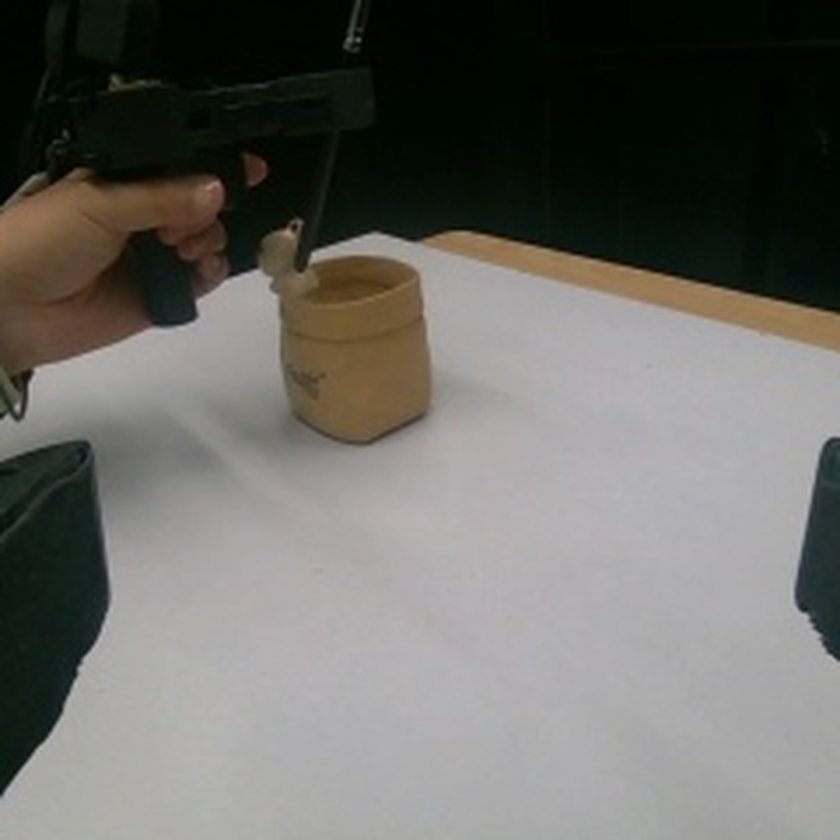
Input: How broad is the cup? (Unit: cm) Just the number.
Output: 7.4
Input: What's the depth of the cup in this frame? (Unit: cm) Just the number.
Output: 37.1
